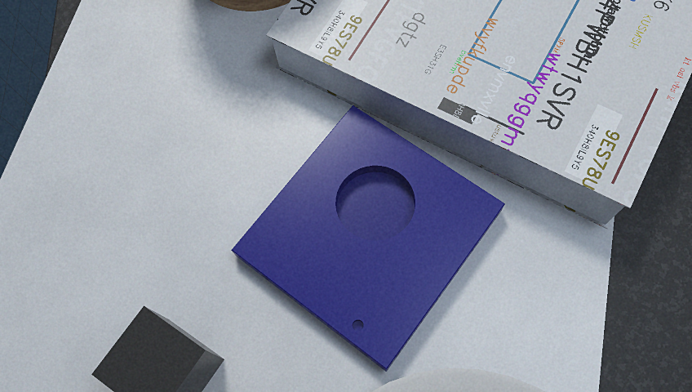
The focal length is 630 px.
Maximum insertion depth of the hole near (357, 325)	0.4cm
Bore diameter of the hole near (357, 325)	0.6cm
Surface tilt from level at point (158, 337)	0°
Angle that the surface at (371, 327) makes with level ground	0°
